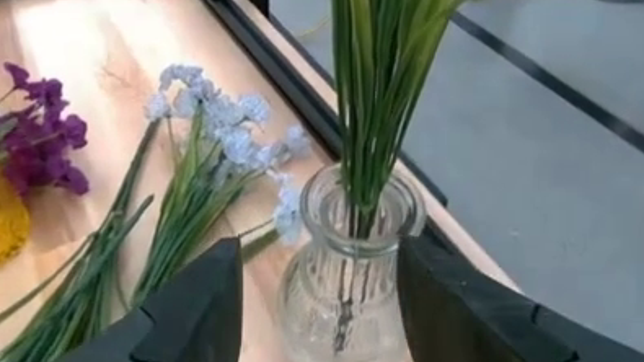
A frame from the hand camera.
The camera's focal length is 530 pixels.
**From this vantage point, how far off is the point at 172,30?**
Depth: 0.55 meters.

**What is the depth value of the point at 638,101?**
Roughly 1.82 meters from the viewpoint.

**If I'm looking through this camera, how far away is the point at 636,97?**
Somewhere near 1.84 meters.

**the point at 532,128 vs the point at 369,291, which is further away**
The point at 532,128 sits farther back.

